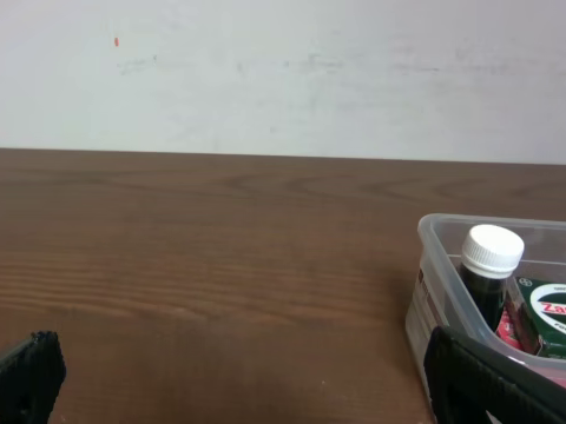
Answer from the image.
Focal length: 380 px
remaining fingertip advance to the bottle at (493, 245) ... 0.120 m.
the bottle lateral side relative to the gripper ... Right.
